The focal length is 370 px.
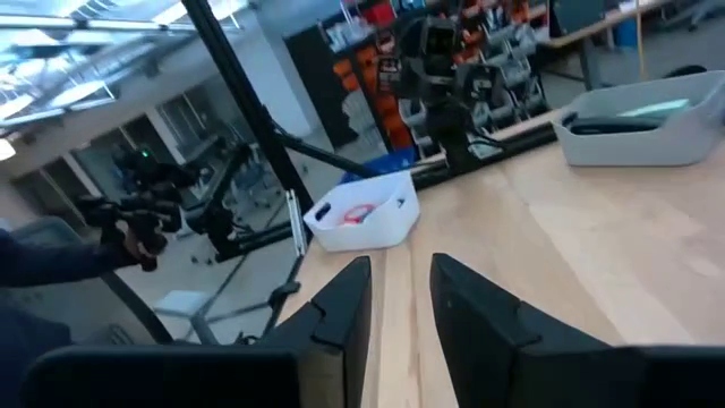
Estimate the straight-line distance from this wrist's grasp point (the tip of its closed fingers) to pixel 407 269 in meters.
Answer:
0.457

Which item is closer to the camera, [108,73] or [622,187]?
[622,187]

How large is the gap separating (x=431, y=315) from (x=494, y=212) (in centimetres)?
22.9

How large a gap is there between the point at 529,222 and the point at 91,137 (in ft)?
17.457

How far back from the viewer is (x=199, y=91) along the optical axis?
4754 mm

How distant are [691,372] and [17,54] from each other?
5.473 meters

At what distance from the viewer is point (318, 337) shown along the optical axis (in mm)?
60

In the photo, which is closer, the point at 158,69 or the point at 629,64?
the point at 629,64

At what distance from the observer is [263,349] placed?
3.5cm

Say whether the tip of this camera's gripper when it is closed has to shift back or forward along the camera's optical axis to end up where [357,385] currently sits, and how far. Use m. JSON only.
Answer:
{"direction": "back", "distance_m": 0.034}

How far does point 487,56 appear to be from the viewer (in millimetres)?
2195

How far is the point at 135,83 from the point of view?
4.486 metres

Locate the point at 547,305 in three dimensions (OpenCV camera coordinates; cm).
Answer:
(19.5, 10.4, 38.6)

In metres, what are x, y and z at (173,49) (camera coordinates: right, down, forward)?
(-2.362, -1.967, 4.539)

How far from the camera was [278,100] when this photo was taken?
4961 millimetres

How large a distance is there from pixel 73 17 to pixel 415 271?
4447 mm

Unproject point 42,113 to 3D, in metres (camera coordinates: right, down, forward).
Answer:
(-3.685, -1.072, 4.175)

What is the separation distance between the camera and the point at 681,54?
10.018 feet

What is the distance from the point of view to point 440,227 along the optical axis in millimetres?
626

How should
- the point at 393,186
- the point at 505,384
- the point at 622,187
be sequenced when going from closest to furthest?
the point at 505,384 → the point at 622,187 → the point at 393,186

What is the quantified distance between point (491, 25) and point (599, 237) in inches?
80.16

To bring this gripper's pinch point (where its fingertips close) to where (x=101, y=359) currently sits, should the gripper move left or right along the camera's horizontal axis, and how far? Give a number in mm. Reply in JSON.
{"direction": "left", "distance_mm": 36}

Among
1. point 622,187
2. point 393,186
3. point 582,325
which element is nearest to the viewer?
point 582,325

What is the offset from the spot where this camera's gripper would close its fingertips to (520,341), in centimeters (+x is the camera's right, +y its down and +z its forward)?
(1.5, 0.3, -5.0)

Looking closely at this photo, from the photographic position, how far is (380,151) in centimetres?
306.5

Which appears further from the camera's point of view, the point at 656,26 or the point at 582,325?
the point at 656,26

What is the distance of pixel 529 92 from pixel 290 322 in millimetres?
2486
